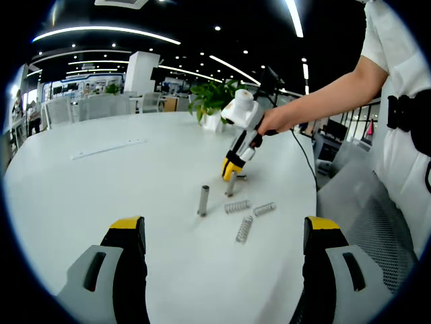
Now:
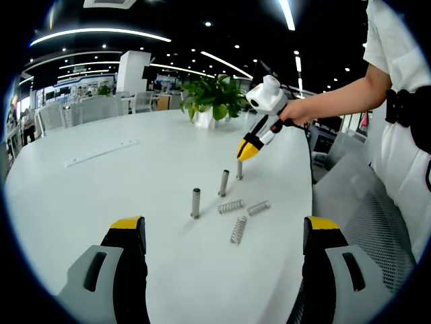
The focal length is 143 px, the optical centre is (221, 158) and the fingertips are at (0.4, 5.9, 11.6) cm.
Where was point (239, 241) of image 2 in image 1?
[245, 240]
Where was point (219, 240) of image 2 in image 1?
[224, 239]
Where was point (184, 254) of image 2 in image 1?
[188, 252]
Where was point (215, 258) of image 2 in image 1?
[219, 256]
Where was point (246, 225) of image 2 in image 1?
[252, 225]
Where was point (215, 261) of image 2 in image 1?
[219, 259]
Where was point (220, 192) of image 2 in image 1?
[227, 192]
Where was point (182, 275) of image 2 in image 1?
[185, 273]
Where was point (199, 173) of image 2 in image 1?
[204, 173]
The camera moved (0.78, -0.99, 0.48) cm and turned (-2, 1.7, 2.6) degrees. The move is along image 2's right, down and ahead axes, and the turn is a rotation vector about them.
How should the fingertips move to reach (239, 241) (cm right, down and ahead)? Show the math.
Match in image 1: (245, 240)
Lens distortion: too large to triangulate
Depth by eye ≈ 19.3 cm
Right of the camera ≈ 2.8 cm
Down from the camera ≈ 13.0 cm
Offset = (right, down, depth) - fingertips = (2.8, 13.0, 19.3) - (0.4, 5.9, 11.6) = (2.4, 7.1, 7.7) cm
Between the fingers? no
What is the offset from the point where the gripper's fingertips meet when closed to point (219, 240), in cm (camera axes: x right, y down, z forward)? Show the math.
Match in image 1: (224, 239)
Lens distortion: too large to triangulate
Depth by eye ≈ 19.2 cm
Right of the camera ≈ -0.2 cm
Down from the camera ≈ 12.5 cm
Offset = (right, down, depth) - fingertips = (-0.2, 12.5, 19.2) - (0.4, 5.9, 11.6) = (-0.6, 6.6, 7.6) cm
Between the fingers? no
